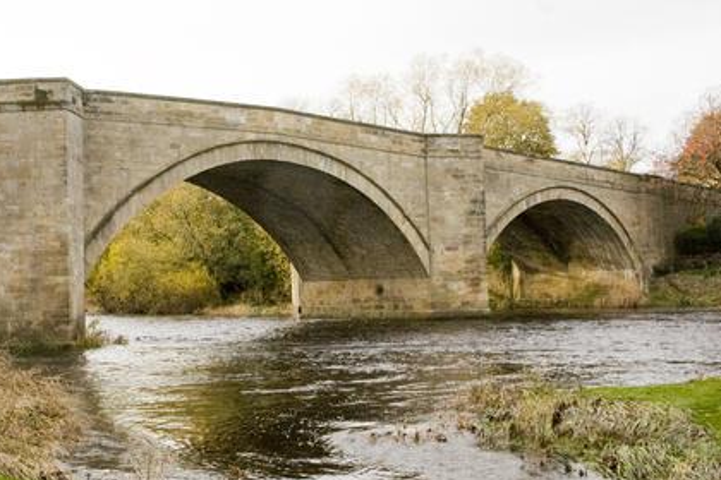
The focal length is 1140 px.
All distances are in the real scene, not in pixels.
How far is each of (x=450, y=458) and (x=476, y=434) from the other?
124cm

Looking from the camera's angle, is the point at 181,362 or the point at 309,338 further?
the point at 309,338

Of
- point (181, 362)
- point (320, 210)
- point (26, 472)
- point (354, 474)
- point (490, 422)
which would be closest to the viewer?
point (26, 472)

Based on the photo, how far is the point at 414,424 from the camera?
1386cm

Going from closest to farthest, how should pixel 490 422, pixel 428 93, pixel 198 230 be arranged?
pixel 490 422 → pixel 198 230 → pixel 428 93

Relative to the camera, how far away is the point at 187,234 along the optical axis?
157 feet

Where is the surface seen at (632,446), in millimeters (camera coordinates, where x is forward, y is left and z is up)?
(11163, -2606, -1981)

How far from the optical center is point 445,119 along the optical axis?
5768 cm

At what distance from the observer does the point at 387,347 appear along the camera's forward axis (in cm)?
2613

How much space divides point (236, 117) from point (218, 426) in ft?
55.9

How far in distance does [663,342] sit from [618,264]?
1002 inches

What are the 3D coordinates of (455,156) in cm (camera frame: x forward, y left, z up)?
(3881, -321, 283)

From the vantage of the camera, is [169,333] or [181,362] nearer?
[181,362]

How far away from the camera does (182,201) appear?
47927 mm

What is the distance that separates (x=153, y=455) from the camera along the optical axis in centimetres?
1196

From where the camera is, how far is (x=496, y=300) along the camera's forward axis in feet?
158

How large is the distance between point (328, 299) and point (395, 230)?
5.48m

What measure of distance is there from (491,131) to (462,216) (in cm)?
1692

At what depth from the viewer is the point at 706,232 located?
54532mm

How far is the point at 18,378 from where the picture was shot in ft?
48.4

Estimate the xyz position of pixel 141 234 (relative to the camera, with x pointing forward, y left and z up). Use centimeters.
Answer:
(4907, 946, 27)

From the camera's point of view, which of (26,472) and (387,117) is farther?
(387,117)

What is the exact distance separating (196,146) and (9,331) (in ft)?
24.1
